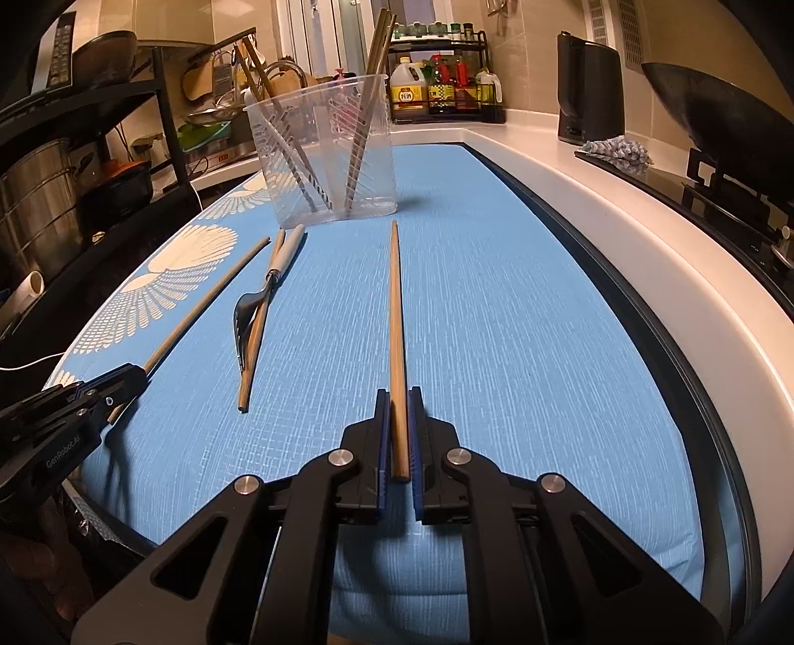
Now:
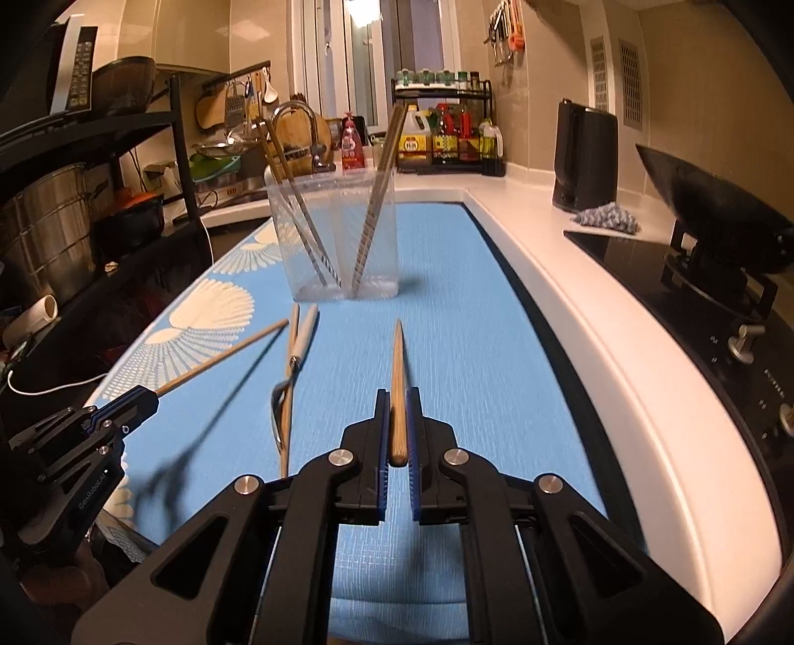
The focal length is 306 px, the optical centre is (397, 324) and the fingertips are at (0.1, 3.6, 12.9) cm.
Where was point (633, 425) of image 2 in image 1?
[710, 308]
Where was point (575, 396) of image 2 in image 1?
[616, 287]
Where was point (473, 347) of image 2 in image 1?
[489, 250]
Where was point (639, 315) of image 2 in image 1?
[676, 219]
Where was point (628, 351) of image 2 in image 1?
[678, 241]
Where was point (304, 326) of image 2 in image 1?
[287, 242]
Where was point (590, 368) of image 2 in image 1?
[636, 256]
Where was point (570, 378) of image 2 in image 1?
[608, 271]
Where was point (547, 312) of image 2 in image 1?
[571, 216]
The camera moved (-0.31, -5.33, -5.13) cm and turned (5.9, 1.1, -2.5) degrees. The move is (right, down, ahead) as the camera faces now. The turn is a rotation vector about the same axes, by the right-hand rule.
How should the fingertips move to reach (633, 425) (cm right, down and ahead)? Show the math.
Same point in image 1: (710, 308)
Lens distortion: too large to triangulate
Depth by eye ≈ 13.9 cm
Right of the camera ≈ 14.7 cm
Down from the camera ≈ 6.3 cm
From the fingertips = (right, down, depth) - fingertips = (14.7, 6.3, 13.9) - (0.1, 3.6, 12.9) = (14.6, 2.7, 1.0) cm
Between the fingers? no
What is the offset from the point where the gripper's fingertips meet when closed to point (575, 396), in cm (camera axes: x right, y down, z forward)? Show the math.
Same point in image 1: (616, 287)
Lens distortion: too large to triangulate
Depth by eye ≈ 21.7 cm
Right of the camera ≈ 14.8 cm
Down from the camera ≈ 5.9 cm
From the fingertips = (right, down, depth) - fingertips = (14.8, 5.9, 21.7) - (0.1, 3.6, 12.9) = (14.7, 2.3, 8.8) cm
Between the fingers? no
